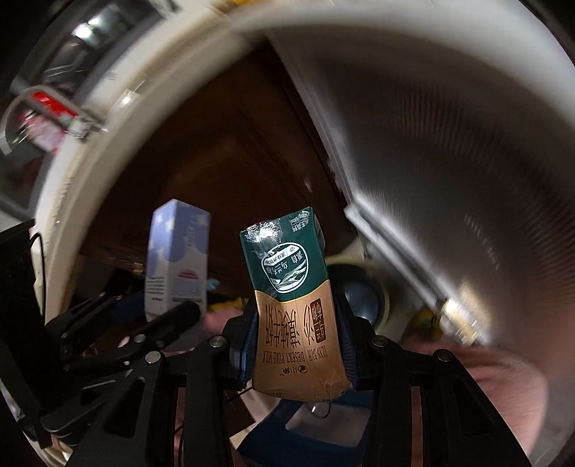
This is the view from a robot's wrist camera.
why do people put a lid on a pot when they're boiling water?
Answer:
it keeps the heat in so the water boils faster.
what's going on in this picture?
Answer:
a black gripper is holding a green and brown package up in front of the camera, with a blurry, cluttered room behind it.
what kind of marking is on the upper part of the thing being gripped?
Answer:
there's a pale oval logo with writing in it.
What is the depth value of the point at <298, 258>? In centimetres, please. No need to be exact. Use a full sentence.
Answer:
In this image, the depth of the point at <298, 258> is roughly 10 cm.
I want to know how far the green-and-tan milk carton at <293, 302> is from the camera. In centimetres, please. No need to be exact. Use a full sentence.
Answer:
Along the camera's viewing axis, the green-and-tan milk carton at <293, 302> is 9 cm out.
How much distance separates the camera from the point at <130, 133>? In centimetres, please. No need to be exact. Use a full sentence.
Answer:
The distance between the lens and the point at <130, 133> is 17 cm.
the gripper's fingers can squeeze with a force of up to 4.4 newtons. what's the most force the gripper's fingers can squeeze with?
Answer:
4.4 newtons
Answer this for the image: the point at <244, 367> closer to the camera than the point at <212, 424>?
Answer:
no
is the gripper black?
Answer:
yes, it is
